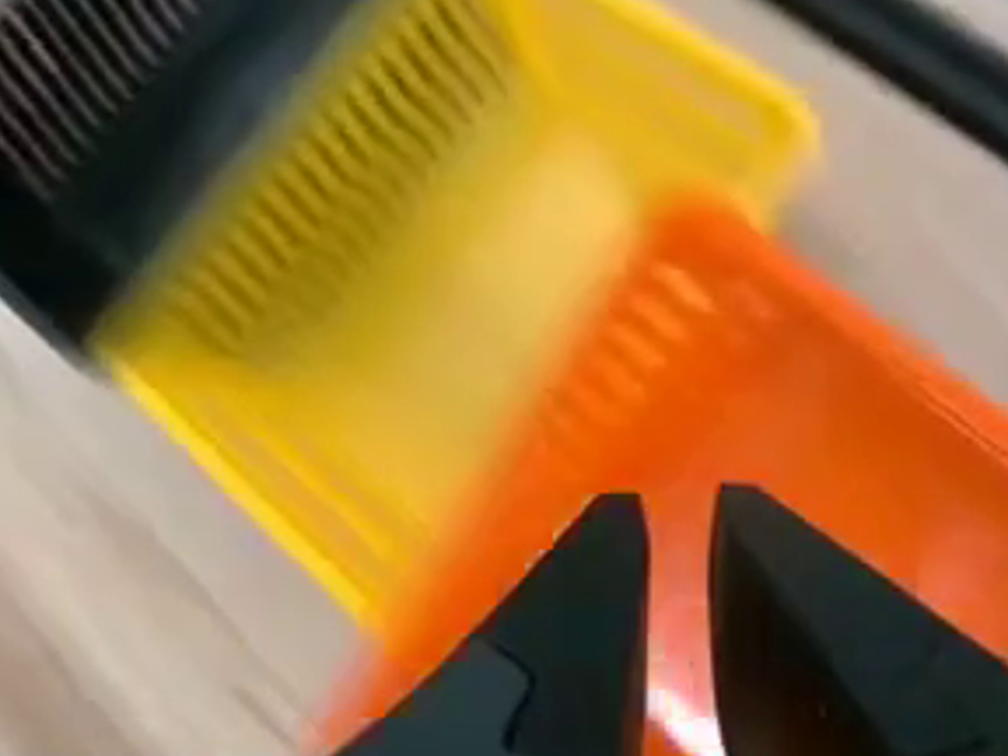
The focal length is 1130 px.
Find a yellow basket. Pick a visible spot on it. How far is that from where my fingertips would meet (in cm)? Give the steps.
Where the fingertips would meet: pixel (678, 542), depth ~ 10.9 cm
Yellow basket: pixel (337, 327), depth ~ 34.7 cm
Ahead = object depth - fingertip depth = 34.7 - 10.9 = 23.8 cm
Right of the fingertips ~ -8.1 cm
Down from the fingertips ~ -2.6 cm
Total distance = sqrt(ahead**2 + right**2 + down**2) = sqrt(23.8**2 + (-8.1)**2 + (-2.6)**2) = 25.3 cm
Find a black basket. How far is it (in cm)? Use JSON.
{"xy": [138, 61], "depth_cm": 38.8}
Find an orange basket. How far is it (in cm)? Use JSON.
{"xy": [736, 379], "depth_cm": 30.7}
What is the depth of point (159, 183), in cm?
37.6
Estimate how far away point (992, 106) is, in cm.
31.8
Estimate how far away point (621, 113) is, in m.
0.318
